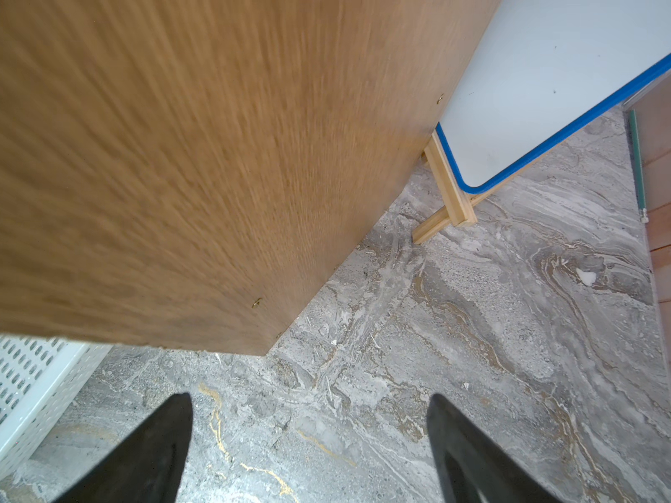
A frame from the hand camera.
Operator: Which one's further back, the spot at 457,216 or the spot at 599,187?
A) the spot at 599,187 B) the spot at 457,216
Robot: A
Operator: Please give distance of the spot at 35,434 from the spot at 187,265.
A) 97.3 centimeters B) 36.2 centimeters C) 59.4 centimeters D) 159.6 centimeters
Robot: B
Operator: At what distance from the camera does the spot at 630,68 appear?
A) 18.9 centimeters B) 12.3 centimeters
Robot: A
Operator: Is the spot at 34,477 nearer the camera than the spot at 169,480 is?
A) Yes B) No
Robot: B
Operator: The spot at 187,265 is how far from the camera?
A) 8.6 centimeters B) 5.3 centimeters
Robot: A
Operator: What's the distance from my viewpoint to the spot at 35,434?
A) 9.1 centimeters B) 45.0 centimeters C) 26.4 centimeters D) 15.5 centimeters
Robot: C
